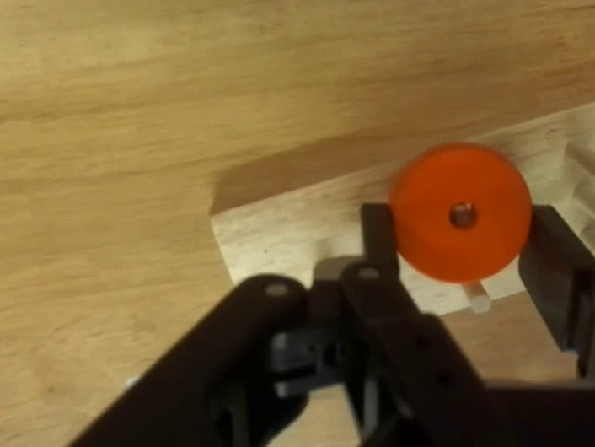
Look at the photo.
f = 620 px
- Suppose a fan blew on the red-orange disk from the side that faces the centre of the picture. Which way would it get pushed, right or left?
= right
- If something struck the red-orange disk on its right as seen in the photo, would the red-orange disk move toward the middle or the edge of the frame?
= the middle
